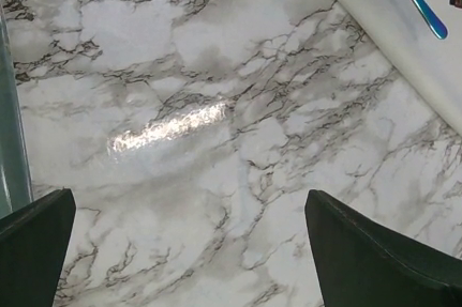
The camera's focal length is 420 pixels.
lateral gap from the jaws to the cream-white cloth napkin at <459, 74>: 26.2 cm to the right
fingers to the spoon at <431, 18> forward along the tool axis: 22.3 cm
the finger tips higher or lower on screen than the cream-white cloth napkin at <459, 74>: lower
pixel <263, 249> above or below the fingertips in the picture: below
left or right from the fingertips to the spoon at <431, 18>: right
